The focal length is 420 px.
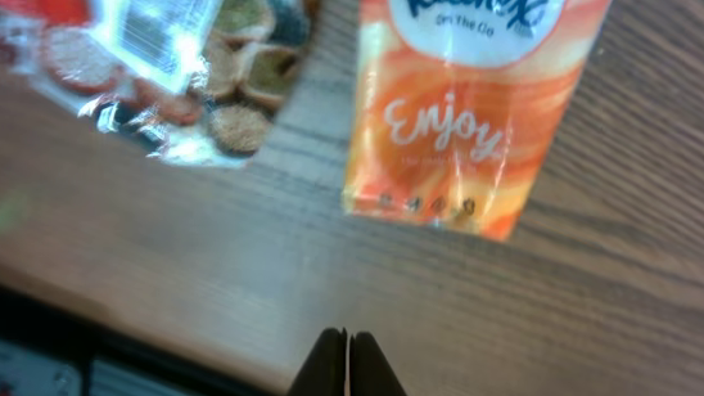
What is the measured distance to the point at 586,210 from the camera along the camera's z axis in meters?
0.140

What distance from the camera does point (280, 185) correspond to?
0.156 m

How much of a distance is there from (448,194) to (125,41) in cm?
9.0

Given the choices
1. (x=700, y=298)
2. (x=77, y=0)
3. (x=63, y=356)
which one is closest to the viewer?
(x=77, y=0)

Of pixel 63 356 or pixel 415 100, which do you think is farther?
pixel 63 356

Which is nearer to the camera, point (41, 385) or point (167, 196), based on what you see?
point (167, 196)

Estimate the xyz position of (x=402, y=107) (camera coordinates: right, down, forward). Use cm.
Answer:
(1.2, -2.2, 10.1)

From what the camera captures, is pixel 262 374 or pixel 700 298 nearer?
pixel 700 298

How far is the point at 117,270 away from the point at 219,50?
152 millimetres

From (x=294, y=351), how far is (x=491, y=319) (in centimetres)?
10.3

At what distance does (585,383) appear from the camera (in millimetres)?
197

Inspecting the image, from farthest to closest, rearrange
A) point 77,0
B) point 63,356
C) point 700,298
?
point 63,356, point 700,298, point 77,0

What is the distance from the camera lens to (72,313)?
0.237 metres

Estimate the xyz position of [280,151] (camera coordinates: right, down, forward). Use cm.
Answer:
(-2.5, -1.6, 14.6)

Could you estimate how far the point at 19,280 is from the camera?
0.743ft

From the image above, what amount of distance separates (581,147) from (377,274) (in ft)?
0.297

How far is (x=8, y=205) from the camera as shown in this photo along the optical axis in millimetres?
190

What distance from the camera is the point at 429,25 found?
8.9 cm

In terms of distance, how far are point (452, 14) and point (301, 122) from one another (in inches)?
2.56

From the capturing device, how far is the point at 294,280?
0.611 feet

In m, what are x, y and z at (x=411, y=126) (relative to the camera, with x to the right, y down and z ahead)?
(0.015, -0.018, 0.104)

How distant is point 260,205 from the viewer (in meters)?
0.163

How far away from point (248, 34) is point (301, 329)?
0.151 meters
